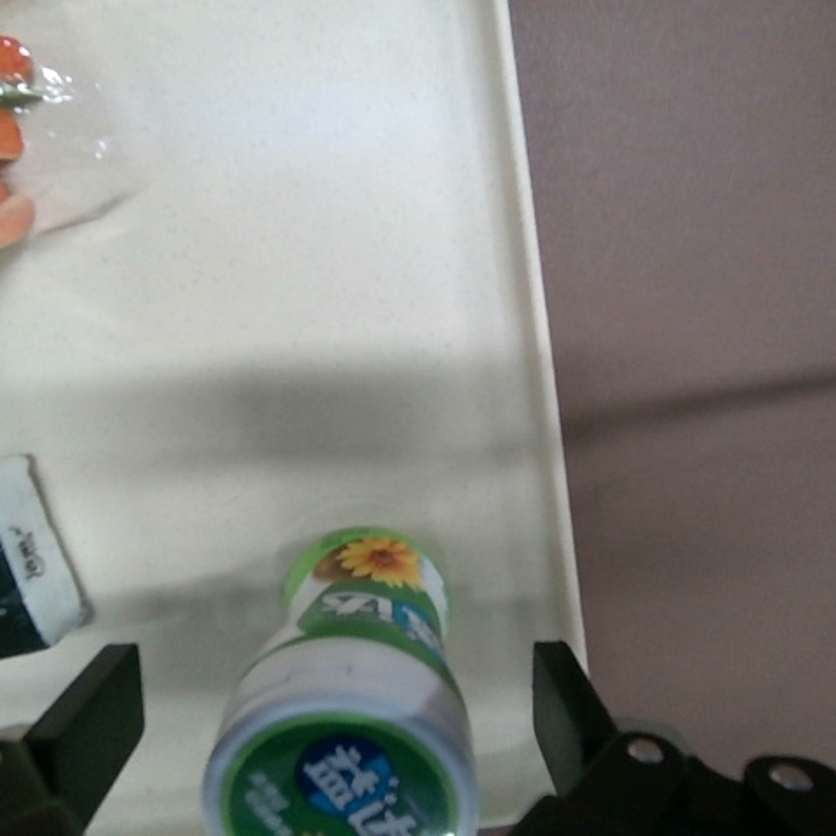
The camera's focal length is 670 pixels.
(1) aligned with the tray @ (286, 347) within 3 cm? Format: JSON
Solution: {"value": false}
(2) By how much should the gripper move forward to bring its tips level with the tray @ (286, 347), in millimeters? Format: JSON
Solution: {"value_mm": 46}
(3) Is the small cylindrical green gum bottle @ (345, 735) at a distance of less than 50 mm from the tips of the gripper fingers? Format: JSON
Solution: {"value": true}
